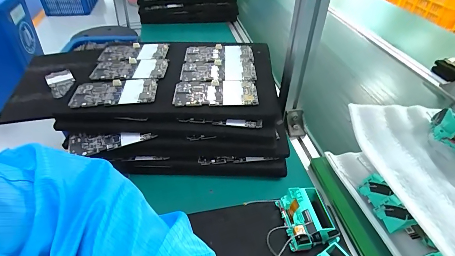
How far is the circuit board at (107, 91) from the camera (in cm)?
44.4
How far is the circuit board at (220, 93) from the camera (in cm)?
43.9
